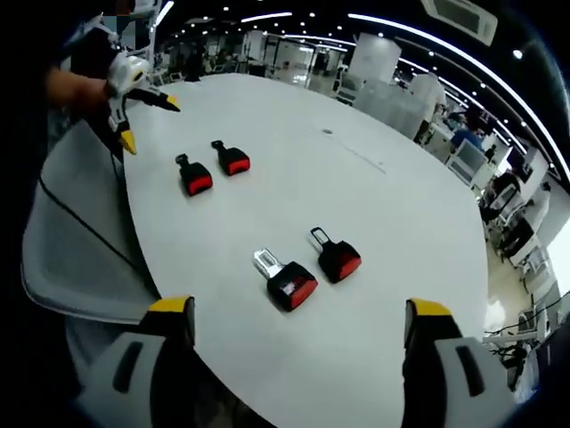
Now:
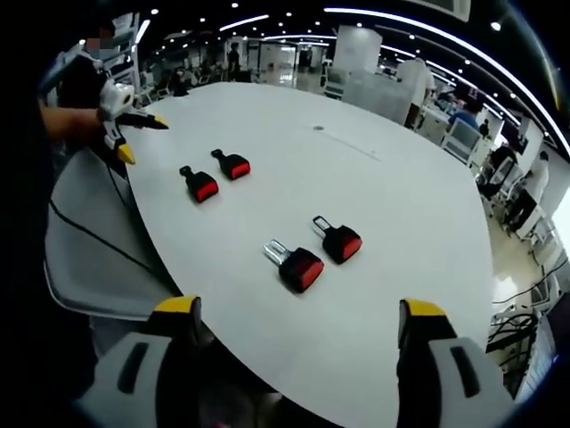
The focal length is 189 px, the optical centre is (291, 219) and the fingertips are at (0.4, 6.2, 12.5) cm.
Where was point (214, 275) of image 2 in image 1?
[197, 280]
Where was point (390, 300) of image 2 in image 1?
[383, 325]
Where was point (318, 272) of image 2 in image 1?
[310, 291]
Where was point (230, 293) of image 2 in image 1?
[213, 302]
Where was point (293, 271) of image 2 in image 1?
[283, 287]
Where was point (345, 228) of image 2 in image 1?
[344, 244]
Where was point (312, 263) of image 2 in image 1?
[304, 280]
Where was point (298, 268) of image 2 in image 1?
[289, 285]
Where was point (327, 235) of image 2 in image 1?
[324, 250]
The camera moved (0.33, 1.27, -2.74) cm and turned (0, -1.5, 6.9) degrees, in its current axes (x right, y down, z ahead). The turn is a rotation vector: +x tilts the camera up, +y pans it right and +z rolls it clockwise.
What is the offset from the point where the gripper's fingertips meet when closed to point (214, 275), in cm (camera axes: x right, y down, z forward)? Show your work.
In image 1: (197, 280)
Lens distortion: too large to triangulate
Depth ≈ 24.4 cm
Right of the camera ≈ -10.9 cm
Down from the camera ≈ 8.1 cm
From the fingertips = (right, down, depth) − fingertips = (-10.9, 8.1, 24.4) − (0.4, 6.2, 12.5) = (-11.3, 1.9, 11.9) cm
Between the fingers? no
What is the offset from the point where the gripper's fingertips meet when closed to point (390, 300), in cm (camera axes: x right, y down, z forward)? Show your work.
In image 1: (383, 325)
Lens distortion: too large to triangulate
Depth ≈ 23.4 cm
Right of the camera ≈ 14.8 cm
Down from the camera ≈ 12.2 cm
From the fingertips = (right, down, depth) − fingertips = (14.8, 12.2, 23.4) − (0.4, 6.2, 12.5) = (14.4, 6.0, 10.9) cm
Between the fingers? no
